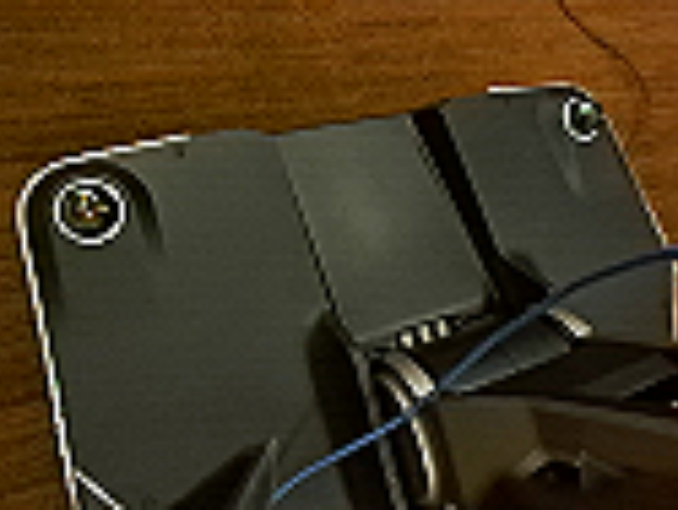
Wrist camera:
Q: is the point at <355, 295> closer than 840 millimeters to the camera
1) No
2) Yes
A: 2) Yes
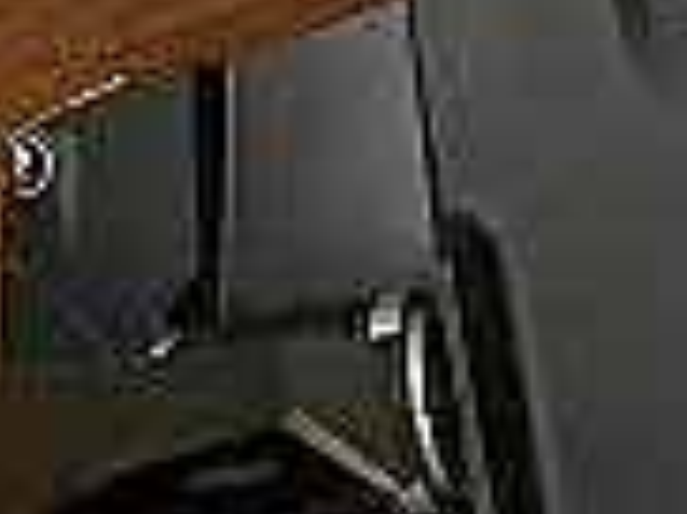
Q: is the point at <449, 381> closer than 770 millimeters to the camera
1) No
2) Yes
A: 2) Yes
